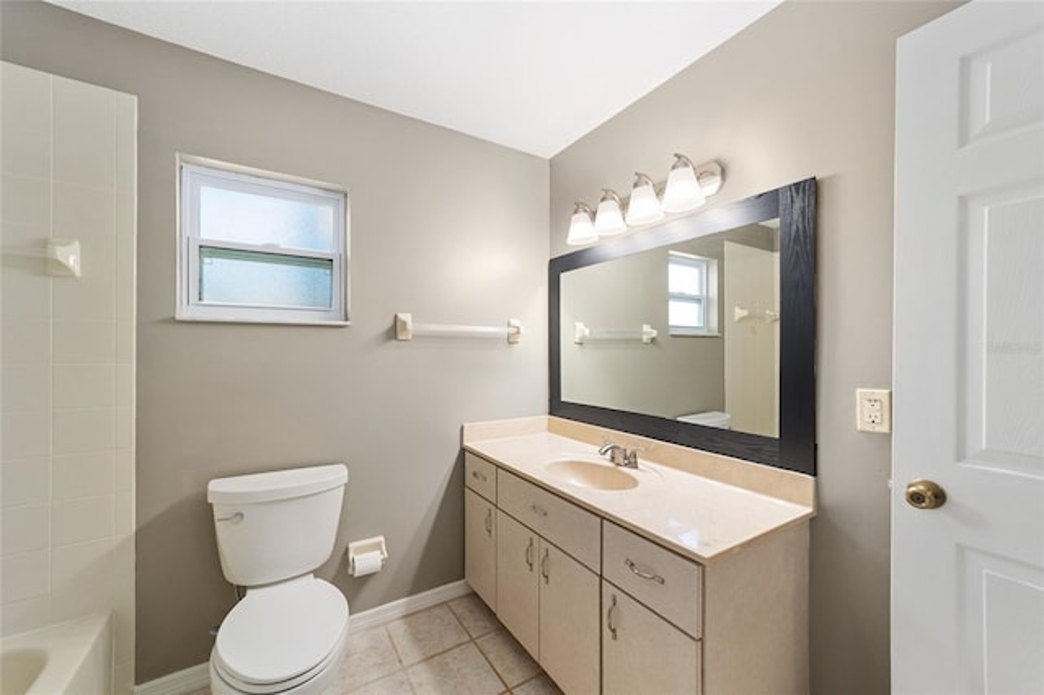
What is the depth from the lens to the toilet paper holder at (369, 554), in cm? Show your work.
Edges: (367, 538), (367, 575)
Actual size parallel to the image plane ≈ 16.9 cm
Size in pixels = 575 - 538 = 37 px
Focal length ≈ 400 px
Depth = focal length · actual size / size in pixels = 400 · 16.9 / 37 = 182.7 cm
